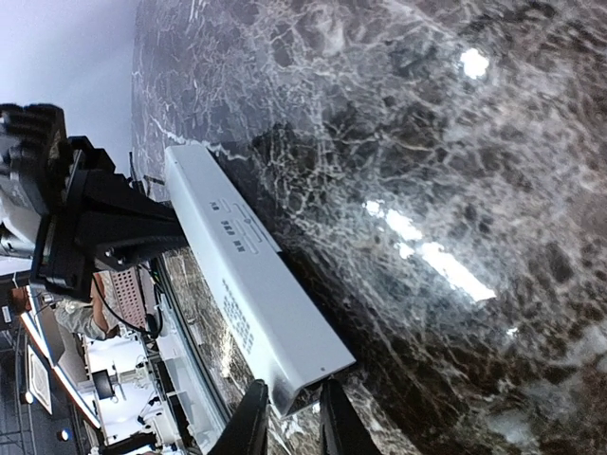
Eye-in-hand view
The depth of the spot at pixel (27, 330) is 4.09 metres.
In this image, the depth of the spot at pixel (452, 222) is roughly 0.06 metres.
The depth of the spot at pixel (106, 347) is 3.09 metres.
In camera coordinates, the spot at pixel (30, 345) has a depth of 4.07 metres.
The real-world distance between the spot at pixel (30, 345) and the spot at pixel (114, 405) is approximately 2.88 metres.
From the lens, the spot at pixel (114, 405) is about 2.80 metres away.
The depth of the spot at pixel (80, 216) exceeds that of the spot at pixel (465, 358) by 0.09 metres.
